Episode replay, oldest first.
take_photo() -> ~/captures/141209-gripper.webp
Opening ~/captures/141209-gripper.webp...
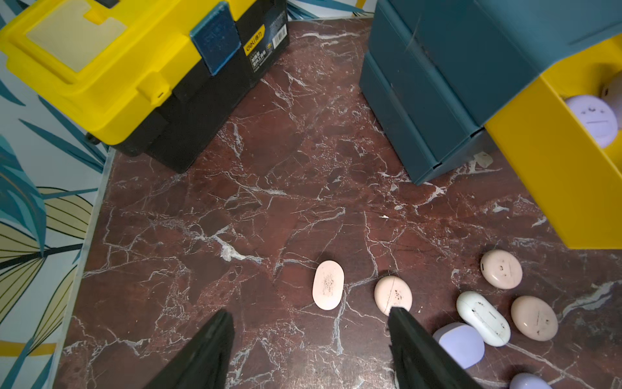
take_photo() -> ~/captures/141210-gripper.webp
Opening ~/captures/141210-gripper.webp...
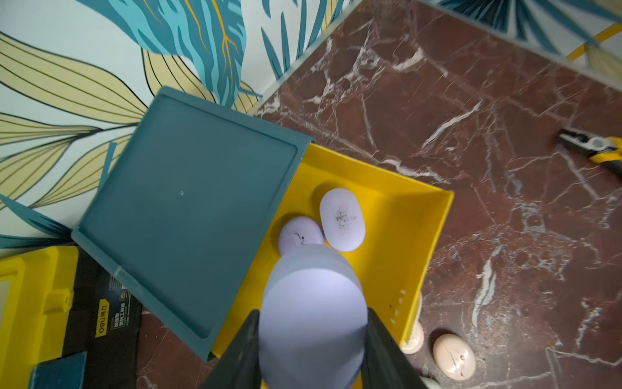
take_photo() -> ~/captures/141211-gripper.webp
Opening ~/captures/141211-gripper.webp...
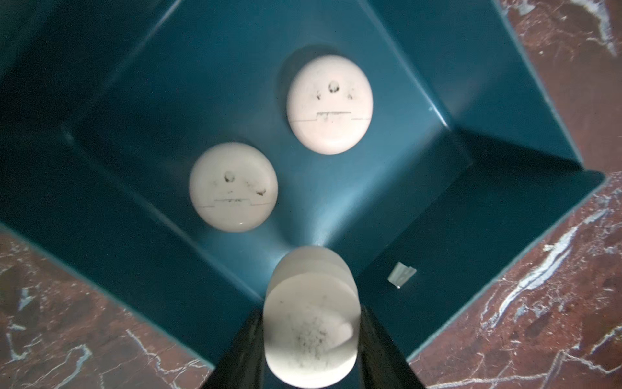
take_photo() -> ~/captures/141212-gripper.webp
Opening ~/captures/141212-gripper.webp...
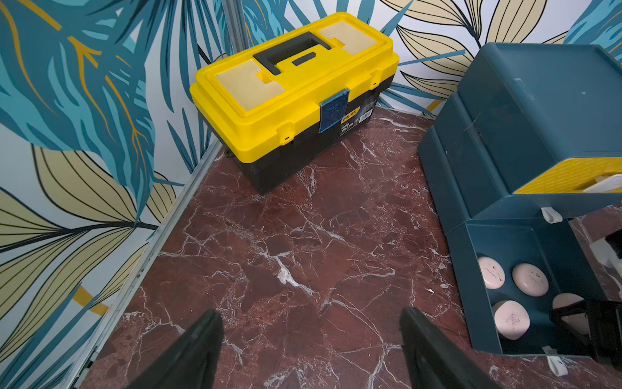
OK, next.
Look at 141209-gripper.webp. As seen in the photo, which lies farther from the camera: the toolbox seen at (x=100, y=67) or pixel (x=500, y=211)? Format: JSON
{"estimate": "pixel (x=500, y=211)"}
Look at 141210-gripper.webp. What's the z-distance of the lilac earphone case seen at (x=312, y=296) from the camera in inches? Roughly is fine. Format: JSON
{"estimate_in": 3}
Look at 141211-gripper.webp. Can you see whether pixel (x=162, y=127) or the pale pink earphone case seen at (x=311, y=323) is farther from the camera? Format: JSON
{"estimate": "pixel (x=162, y=127)"}
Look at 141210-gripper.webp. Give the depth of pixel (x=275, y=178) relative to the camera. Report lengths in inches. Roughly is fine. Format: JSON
{"estimate_in": 8}
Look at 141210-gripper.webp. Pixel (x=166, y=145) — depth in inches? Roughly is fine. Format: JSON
{"estimate_in": 9}
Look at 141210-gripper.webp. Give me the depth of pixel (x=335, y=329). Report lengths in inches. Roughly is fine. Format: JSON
{"estimate_in": 3}
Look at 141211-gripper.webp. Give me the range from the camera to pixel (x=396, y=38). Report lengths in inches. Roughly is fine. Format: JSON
{"estimate_in": 5}
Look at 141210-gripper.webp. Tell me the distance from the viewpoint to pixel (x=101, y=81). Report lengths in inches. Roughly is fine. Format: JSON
{"estimate_in": 13}
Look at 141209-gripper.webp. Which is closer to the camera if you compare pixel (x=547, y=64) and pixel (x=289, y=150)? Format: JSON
{"estimate": "pixel (x=547, y=64)"}
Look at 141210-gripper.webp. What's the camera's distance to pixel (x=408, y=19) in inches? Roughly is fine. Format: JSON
{"estimate_in": 19}
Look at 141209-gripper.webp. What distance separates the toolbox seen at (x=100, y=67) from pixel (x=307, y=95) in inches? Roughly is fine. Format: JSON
{"estimate_in": 11}
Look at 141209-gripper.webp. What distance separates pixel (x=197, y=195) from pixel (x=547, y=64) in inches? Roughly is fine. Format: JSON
{"estimate_in": 17}
